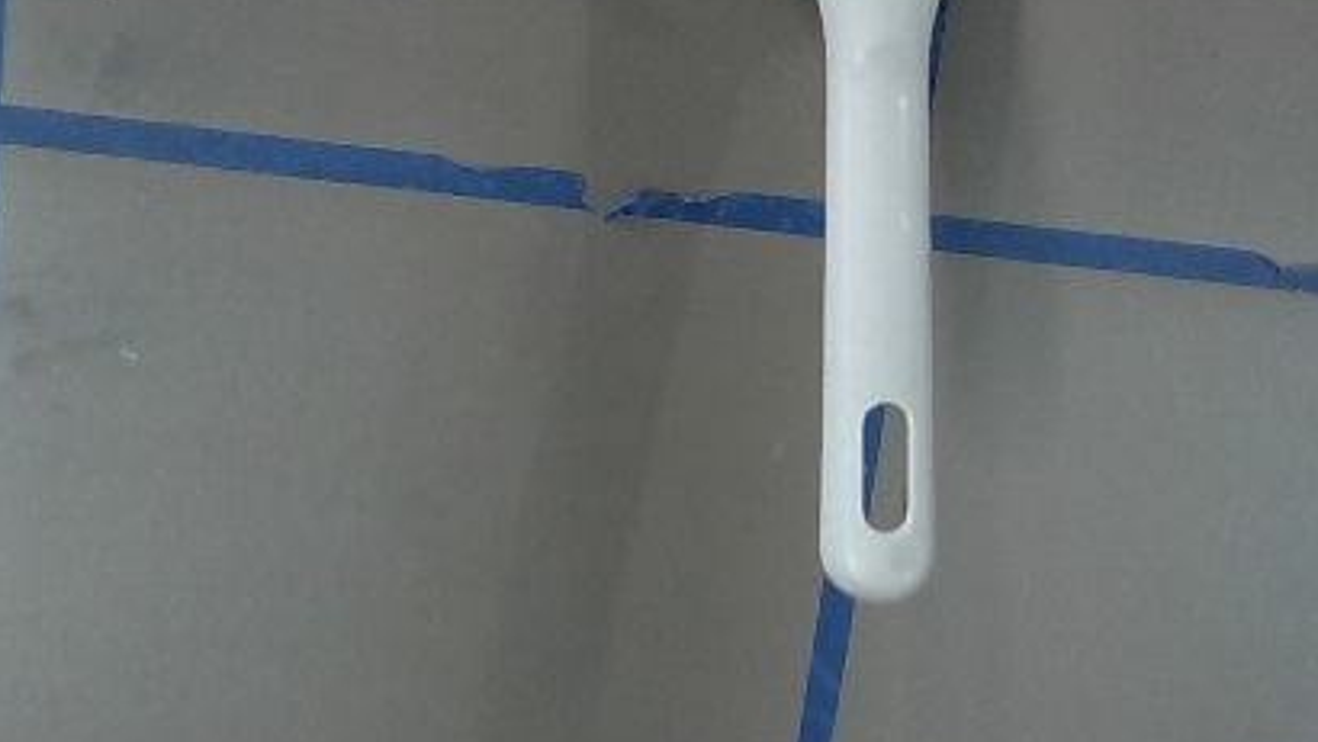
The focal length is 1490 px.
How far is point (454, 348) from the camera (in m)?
0.396
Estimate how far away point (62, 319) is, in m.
0.385
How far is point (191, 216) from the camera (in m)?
0.383
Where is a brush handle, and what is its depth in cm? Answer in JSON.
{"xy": [875, 175], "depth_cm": 32.7}
